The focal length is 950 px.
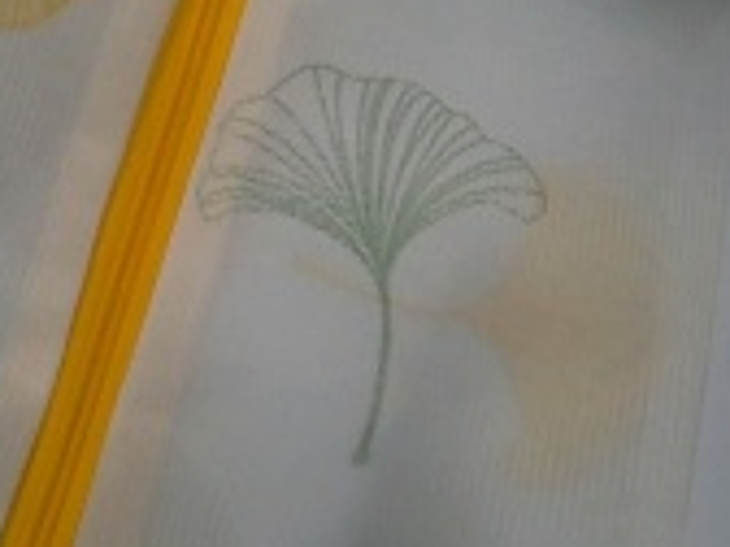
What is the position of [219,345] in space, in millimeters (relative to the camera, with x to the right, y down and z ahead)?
(-23, 11, 149)

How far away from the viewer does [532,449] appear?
0.505 feet

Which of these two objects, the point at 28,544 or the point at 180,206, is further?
the point at 180,206

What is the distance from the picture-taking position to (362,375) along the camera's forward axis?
15.2 centimetres

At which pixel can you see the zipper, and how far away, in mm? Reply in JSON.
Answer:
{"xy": [106, 327], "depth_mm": 146}

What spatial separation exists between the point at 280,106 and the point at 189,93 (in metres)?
0.016

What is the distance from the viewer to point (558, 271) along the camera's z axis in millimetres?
166

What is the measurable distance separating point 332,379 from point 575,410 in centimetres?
4.0

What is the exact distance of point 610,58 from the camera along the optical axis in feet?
0.604

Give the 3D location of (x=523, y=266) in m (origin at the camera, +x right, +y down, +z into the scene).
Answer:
(0.026, -0.001, 0.165)

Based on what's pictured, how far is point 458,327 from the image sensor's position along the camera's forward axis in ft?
0.520

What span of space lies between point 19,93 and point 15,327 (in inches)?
1.66

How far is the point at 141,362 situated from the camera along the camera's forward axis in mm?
146

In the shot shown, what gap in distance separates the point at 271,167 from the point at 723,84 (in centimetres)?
9.0

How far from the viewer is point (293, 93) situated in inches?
6.59

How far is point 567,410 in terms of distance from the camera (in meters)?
0.157

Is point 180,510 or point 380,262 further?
point 380,262
